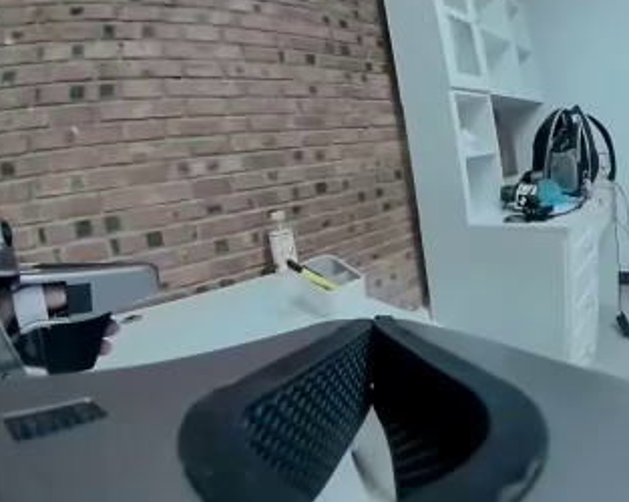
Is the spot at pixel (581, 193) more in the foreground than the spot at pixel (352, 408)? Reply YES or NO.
NO
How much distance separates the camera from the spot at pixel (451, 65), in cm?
85.6
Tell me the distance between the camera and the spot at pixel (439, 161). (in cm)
101.4
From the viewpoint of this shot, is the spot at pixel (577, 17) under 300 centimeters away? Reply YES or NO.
YES
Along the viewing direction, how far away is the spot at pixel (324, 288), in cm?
57.9
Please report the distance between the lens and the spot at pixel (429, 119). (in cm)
98.9
